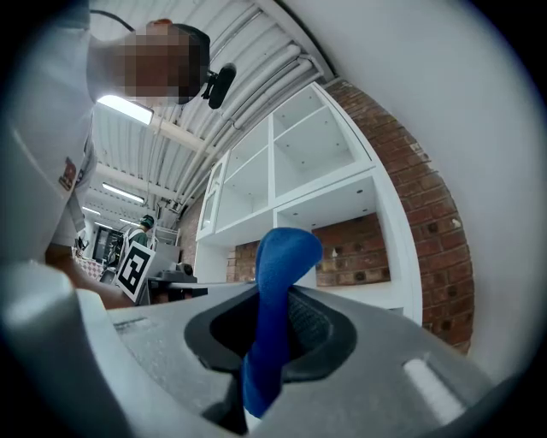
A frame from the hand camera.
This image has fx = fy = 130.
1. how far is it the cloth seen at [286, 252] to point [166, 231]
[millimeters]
I get 3744 mm.
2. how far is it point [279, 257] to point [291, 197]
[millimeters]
I get 264 mm.
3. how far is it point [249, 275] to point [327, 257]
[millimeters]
I get 549 mm.
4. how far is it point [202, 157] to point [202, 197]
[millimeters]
I get 839 mm.
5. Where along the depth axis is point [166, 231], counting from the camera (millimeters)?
Depth: 2665 mm.
